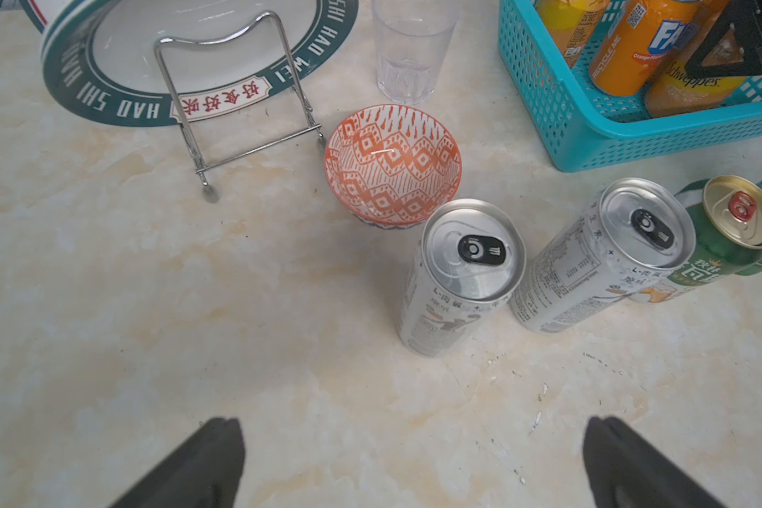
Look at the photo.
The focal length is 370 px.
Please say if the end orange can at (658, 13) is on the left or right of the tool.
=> right
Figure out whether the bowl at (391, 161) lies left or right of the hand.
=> left
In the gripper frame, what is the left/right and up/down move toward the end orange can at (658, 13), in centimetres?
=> 24.2 cm to the right and 9.0 cm up
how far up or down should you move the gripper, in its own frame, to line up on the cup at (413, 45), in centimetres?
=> 6.5 cm up
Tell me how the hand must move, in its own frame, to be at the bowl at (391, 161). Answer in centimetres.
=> 1.0 cm to the left, 3.0 cm down and 27.9 cm forward
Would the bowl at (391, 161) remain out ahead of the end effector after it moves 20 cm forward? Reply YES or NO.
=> YES
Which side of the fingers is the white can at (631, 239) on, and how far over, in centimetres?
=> 12.3 cm to the right
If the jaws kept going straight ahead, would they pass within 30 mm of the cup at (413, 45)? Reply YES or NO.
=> NO
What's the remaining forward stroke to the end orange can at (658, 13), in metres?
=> about 0.335 m
